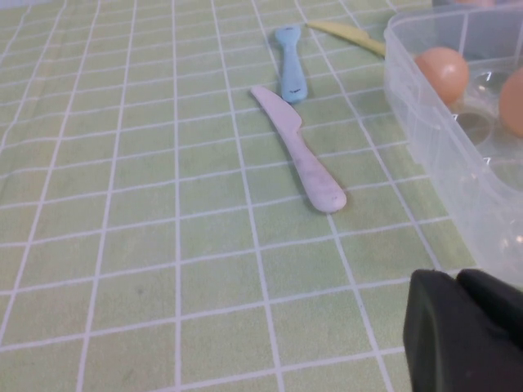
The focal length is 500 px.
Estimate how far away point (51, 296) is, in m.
0.288
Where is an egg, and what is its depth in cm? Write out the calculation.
Position in the image: (444, 67)
Endpoints: (431, 49), (462, 93)
Apparent span = √((462 − 431)² + (93 − 49)²) = 54 px
Real span ≈ 3.9 cm
Depth = focal length × real span ÷ apparent span = 500 × 3.9 ÷ 54 = 36.1 cm
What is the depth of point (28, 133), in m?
0.425
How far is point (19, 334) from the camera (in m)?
0.270
